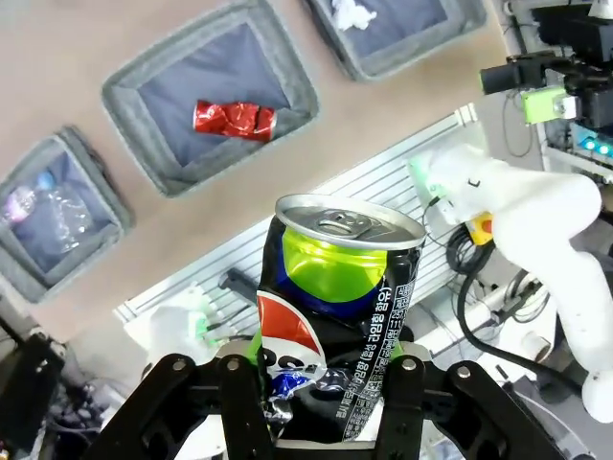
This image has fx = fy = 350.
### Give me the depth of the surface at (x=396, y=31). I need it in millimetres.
541

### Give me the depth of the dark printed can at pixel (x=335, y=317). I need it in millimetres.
115

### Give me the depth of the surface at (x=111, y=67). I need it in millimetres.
465

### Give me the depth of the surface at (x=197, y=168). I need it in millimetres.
564

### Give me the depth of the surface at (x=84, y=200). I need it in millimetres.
515

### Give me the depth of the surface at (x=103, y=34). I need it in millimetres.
437

